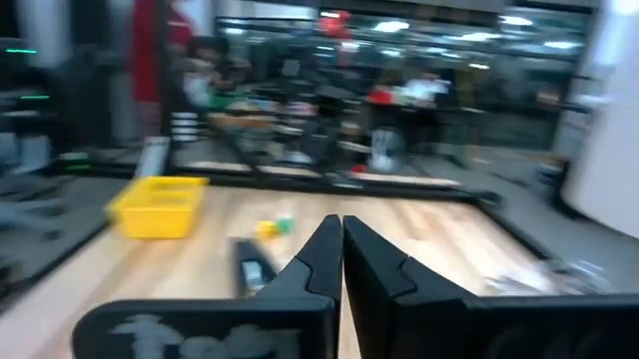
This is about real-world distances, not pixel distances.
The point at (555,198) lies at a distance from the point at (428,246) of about 10.9 ft.
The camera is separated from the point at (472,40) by 11.2 ft.
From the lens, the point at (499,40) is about 11.3 ft away.
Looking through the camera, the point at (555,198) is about 10.3 ft away.
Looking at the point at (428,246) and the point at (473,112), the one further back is the point at (473,112).
